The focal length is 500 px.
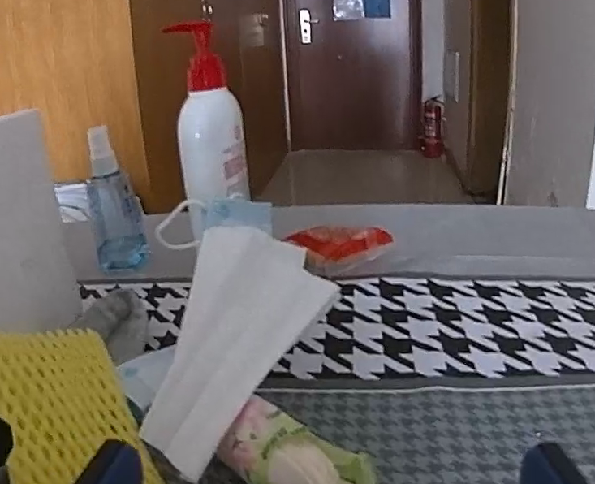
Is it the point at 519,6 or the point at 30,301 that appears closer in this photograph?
the point at 30,301

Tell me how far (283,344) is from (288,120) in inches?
146.77

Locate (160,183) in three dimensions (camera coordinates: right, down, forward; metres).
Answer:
(-0.436, -0.194, 1.543)

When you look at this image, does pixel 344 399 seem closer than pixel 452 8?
Yes

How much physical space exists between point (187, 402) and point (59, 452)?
64mm

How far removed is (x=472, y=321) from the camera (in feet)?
1.011

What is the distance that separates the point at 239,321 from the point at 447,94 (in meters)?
3.414

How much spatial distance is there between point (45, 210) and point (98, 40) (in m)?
1.217

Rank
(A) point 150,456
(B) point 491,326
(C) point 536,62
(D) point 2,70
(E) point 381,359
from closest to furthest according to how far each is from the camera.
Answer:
(A) point 150,456, (E) point 381,359, (B) point 491,326, (D) point 2,70, (C) point 536,62

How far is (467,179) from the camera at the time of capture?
9.048 ft

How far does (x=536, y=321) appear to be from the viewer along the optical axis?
0.302 m

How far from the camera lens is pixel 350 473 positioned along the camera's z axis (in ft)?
0.524

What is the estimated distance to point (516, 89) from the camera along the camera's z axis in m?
1.797

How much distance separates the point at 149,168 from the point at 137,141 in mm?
94

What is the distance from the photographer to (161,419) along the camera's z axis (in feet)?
0.695

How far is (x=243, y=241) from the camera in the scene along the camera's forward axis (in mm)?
268

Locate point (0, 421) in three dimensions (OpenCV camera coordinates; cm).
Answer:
(-10.1, 5.6, 13.7)

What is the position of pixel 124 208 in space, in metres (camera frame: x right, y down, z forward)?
(-0.148, -0.031, 0.410)

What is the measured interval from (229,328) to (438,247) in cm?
23.6

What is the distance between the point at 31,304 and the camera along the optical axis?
302 mm

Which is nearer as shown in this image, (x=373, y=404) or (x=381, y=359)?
(x=373, y=404)

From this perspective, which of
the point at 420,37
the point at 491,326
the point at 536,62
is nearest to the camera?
the point at 491,326

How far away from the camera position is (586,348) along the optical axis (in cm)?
26.8
